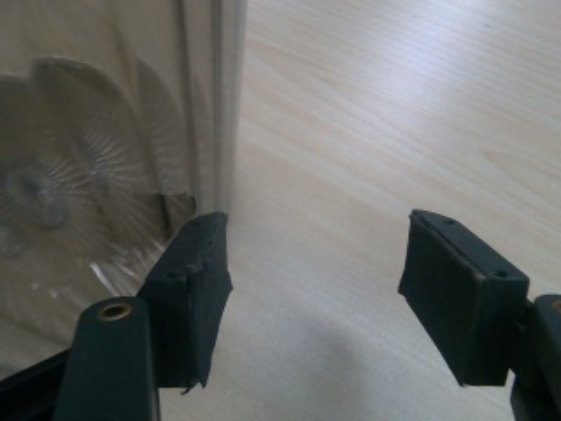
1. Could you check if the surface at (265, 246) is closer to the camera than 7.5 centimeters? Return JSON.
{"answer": false}
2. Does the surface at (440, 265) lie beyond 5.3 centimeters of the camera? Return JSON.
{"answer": true}
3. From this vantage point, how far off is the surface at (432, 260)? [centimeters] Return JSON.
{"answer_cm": 8.9}
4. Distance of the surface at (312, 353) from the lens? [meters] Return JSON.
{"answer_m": 0.135}
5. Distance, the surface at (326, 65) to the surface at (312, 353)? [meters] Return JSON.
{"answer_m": 0.158}
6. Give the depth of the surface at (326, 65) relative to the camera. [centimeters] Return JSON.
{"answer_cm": 21.8}
